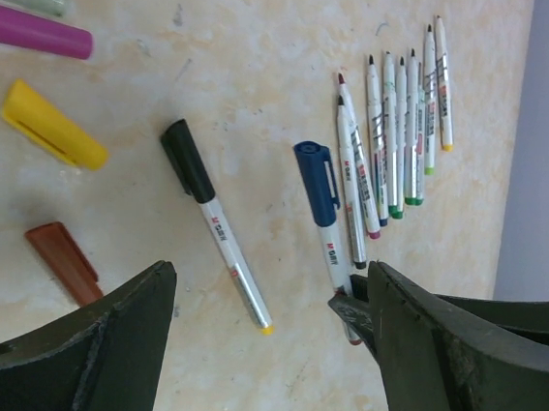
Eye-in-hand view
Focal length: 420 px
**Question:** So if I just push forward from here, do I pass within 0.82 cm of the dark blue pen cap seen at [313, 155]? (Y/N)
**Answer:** N

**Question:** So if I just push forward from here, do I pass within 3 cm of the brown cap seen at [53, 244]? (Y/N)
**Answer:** N

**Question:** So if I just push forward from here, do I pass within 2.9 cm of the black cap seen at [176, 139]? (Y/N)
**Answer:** N

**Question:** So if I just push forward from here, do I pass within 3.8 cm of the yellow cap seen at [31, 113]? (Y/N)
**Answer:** N

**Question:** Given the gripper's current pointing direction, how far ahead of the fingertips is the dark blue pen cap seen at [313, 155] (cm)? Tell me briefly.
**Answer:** Around 5.1 cm to go.

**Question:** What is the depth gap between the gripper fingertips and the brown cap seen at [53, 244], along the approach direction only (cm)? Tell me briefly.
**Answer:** Roughly 1.4 cm ahead of the tips.

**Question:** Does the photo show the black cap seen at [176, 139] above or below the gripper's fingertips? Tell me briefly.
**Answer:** The black cap seen at [176, 139] appears above the gripper's fingertips in the photo.

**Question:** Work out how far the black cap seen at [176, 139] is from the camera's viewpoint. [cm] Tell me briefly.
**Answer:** About 19.4 cm.

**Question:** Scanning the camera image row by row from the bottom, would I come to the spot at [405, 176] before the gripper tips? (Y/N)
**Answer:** N.

